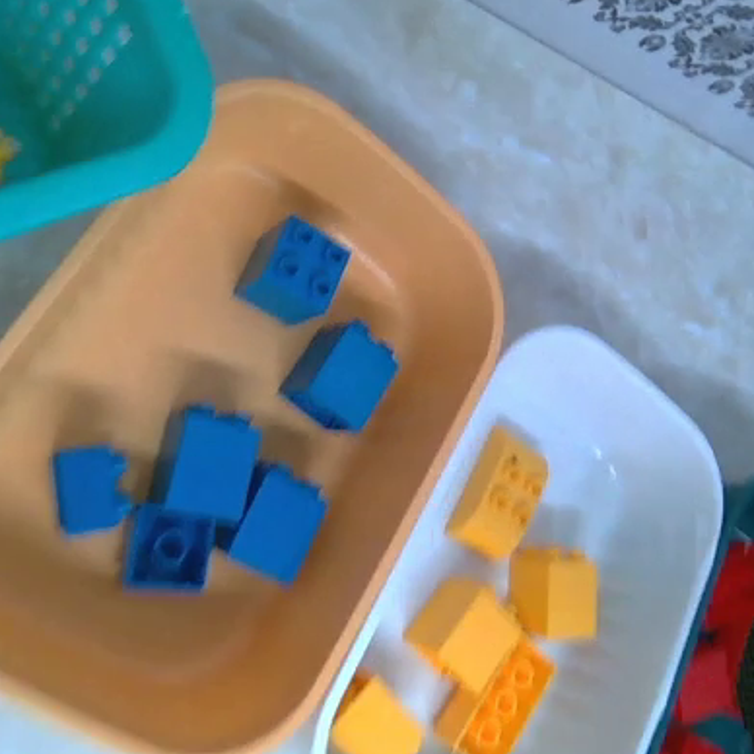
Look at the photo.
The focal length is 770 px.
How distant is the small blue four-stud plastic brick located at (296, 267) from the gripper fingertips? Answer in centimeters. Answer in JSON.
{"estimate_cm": 23.8}

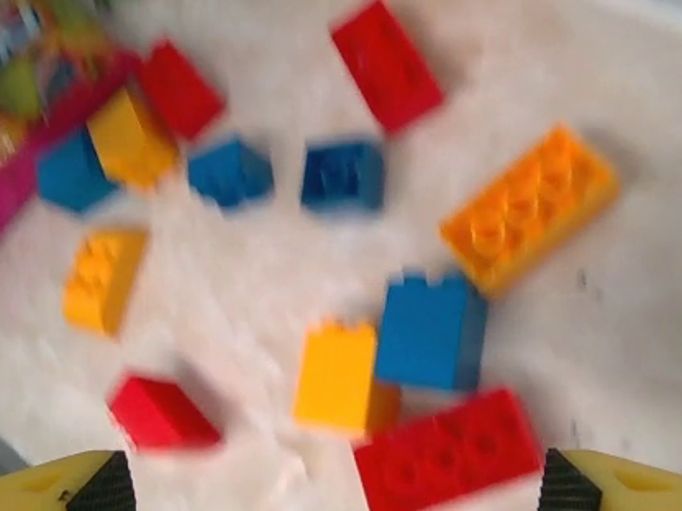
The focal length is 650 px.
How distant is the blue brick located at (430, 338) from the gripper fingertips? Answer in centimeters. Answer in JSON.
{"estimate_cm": 14.6}

